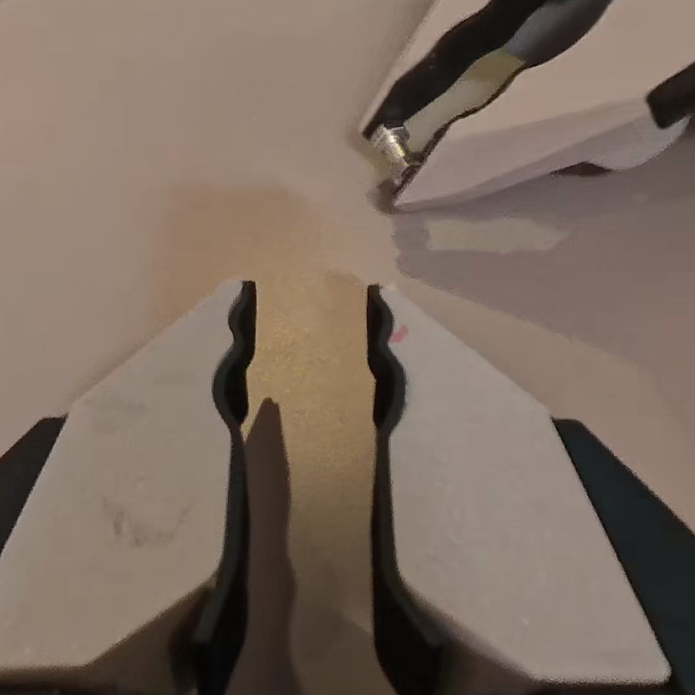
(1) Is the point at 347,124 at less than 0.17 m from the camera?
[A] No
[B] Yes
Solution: [A] No
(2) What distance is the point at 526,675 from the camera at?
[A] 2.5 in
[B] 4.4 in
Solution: [A] 2.5 in
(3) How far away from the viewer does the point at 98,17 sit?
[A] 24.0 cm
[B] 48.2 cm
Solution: [A] 24.0 cm
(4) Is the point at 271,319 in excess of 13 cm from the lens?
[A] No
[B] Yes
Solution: [B] Yes
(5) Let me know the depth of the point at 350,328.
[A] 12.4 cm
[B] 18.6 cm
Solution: [B] 18.6 cm
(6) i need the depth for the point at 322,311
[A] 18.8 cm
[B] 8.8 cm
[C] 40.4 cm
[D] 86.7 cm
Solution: [A] 18.8 cm
